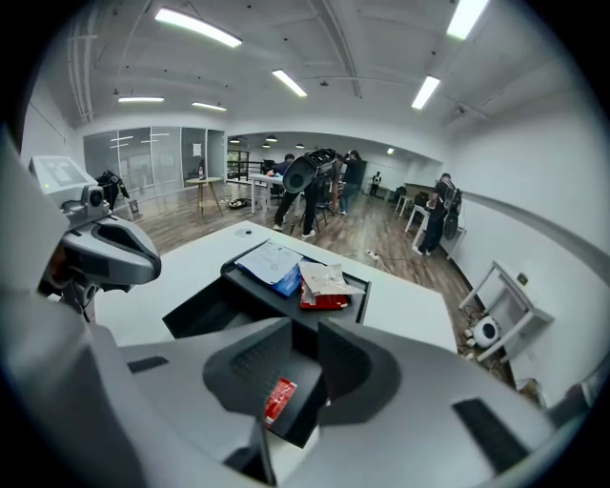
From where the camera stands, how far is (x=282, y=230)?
227.5 cm

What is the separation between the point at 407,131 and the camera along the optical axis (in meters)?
2.63

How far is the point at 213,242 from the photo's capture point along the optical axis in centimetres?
42.6

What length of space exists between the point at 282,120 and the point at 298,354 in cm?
526.7

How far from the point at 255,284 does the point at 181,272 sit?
246mm

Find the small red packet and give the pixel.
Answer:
[279,399]

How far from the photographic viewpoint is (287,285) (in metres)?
0.22

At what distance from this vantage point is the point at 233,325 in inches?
8.30

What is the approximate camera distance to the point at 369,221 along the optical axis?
337.8 cm

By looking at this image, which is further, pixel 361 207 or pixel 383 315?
pixel 361 207

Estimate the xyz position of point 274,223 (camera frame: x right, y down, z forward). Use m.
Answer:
(-0.541, -0.393, 2.384)

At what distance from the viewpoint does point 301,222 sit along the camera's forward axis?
2.62 m

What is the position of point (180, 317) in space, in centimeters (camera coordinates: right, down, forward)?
(-19.8, 11.2, 16.8)

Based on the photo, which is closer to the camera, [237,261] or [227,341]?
[227,341]

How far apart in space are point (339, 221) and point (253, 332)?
10.092ft

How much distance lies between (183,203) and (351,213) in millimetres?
4392

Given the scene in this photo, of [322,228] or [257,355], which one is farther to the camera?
[322,228]

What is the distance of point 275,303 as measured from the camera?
19.7 cm
